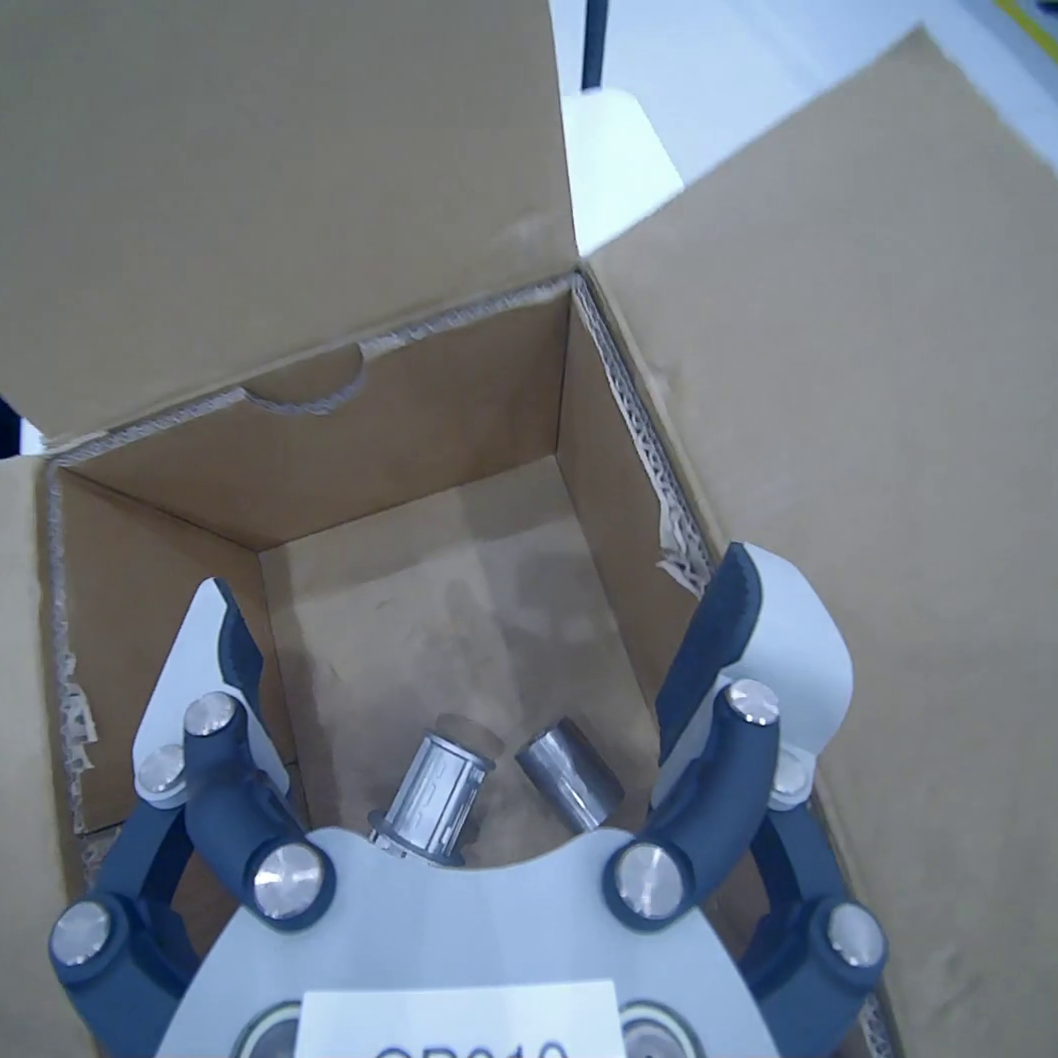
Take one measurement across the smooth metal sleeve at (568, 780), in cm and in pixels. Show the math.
Physical span ≈ 3.5 cm
Opposite edges: (545, 799), (600, 756)
Apparent span = √((600 - 545)² + (799 - 756)²) = 70 px
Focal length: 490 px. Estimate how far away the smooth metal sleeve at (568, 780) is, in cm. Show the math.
Distance = focal length × physical span / apparent span = 490 × 3.5 / 70 = 24.5 cm
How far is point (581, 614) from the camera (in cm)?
29.6
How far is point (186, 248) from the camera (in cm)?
15.2
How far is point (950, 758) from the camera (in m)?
0.117
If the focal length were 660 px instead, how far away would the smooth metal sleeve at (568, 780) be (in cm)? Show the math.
Distance = focal length × physical span / apparent span = 660 × 3.5 / 70 = 33.0 cm
